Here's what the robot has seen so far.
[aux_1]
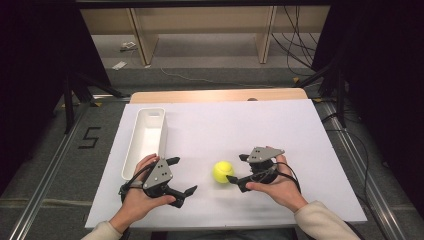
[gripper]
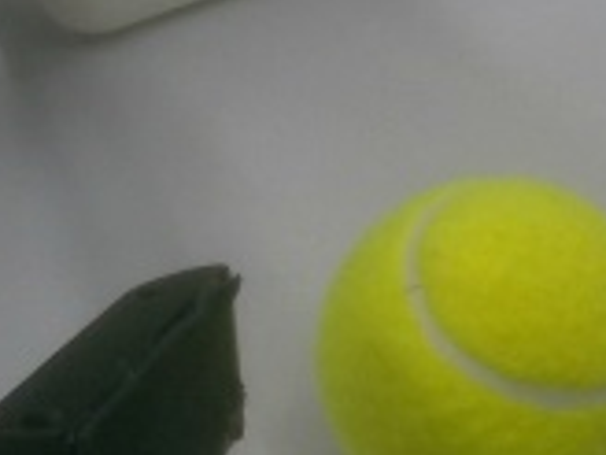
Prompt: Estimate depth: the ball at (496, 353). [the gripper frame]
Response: Approx. 11.9 cm

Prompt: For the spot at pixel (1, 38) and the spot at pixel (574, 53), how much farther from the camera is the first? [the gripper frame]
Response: Approx. 5.8 cm

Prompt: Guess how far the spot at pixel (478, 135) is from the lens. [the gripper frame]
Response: Approx. 24.4 cm

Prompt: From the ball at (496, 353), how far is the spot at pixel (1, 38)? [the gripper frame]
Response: Approx. 25.7 cm

